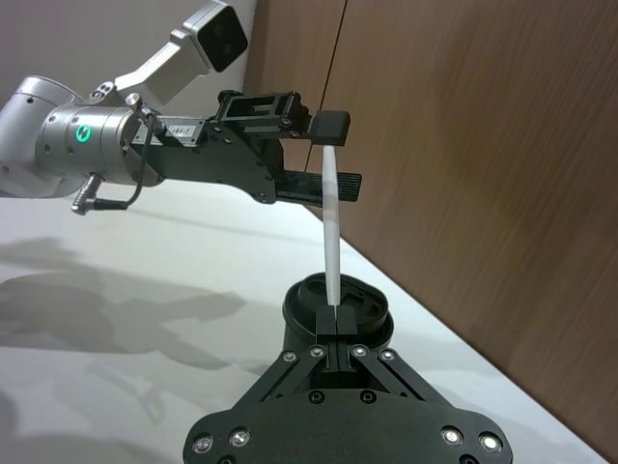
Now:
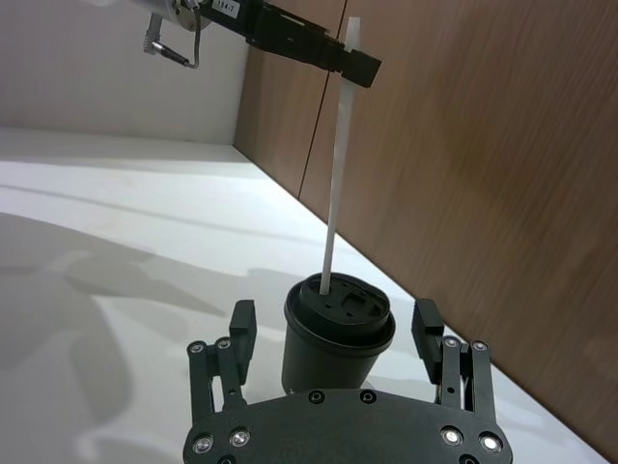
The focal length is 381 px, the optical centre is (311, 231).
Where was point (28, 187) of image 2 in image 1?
hidden
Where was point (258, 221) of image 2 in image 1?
[259, 222]
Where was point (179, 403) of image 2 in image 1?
[179, 402]
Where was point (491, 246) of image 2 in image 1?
[490, 247]
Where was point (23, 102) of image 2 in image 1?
hidden
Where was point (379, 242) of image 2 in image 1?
[379, 242]
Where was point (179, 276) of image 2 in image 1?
[179, 277]
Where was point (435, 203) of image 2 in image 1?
[434, 204]
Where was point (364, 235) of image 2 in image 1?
[364, 235]
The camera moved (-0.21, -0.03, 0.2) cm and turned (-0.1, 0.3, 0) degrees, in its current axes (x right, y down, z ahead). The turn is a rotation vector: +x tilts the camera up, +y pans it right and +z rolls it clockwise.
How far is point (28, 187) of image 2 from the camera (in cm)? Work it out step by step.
Match in image 1: hidden, so can't triangulate
Estimated depth ≈ 56.6 cm
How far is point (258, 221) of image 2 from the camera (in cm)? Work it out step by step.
Match in image 1: (259, 222)
Lens distortion: small
With the camera's turn undone = (259, 222) rotated by (0.1, -0.3, 0) degrees = (257, 221)
Shift in x = 257 − 258 = -1 px, too small to triangulate
Estimated depth ≈ 64.0 cm
